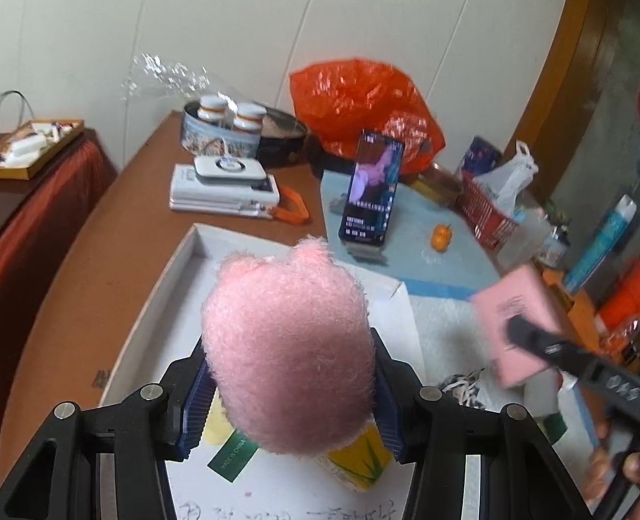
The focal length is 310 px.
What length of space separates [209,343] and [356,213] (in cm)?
36.0

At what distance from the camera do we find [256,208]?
1.341 feet

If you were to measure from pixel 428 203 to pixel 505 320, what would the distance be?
0.505m

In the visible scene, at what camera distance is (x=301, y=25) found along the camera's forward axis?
574mm

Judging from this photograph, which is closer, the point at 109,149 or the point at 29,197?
the point at 29,197

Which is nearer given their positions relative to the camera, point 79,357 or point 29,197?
point 79,357

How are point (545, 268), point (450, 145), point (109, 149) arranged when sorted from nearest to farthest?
1. point (109, 149)
2. point (545, 268)
3. point (450, 145)

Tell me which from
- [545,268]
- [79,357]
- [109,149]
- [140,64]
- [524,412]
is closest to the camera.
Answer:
[524,412]

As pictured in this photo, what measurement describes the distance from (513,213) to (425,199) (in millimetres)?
223

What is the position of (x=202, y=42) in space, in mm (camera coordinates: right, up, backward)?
(-263, 518, -554)

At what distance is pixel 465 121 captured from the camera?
0.813m

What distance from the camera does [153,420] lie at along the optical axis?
0.208 feet

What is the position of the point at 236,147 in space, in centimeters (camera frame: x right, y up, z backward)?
(-13.9, 19.3, -48.7)

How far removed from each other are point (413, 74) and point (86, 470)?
91.4cm

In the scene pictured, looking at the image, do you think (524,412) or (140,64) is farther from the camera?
(140,64)

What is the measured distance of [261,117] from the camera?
49.4 cm

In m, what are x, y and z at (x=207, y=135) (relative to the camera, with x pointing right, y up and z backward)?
(-0.191, 0.218, -0.478)

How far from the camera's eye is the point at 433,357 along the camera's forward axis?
1.122 feet

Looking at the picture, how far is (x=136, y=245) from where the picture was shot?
30.7cm

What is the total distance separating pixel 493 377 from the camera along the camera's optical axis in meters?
0.350

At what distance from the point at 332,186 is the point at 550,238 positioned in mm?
671

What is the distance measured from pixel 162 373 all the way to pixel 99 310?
0.090 m

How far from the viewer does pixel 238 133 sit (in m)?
0.476
